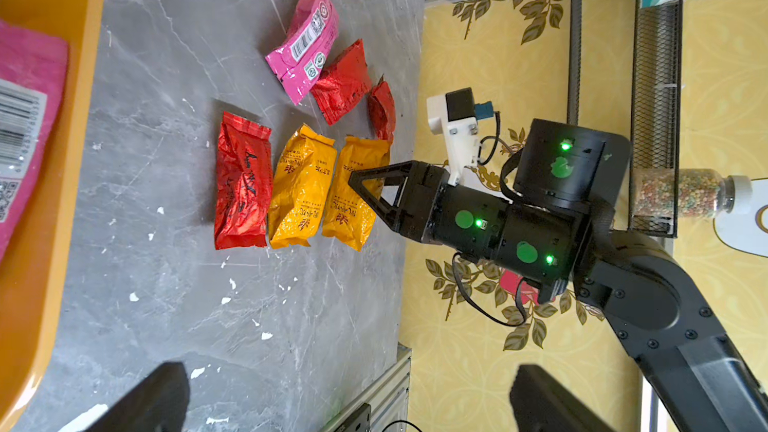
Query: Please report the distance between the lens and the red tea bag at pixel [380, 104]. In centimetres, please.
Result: Estimated at 49.4 cm.
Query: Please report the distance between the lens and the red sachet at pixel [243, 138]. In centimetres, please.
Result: Estimated at 27.9 cm.
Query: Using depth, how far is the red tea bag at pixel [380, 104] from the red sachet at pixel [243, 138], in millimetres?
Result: 265 mm or so.
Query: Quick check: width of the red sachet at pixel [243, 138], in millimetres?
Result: I'd estimate 44 mm.
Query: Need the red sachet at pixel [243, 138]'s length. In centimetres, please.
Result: Maybe 9.8 cm.
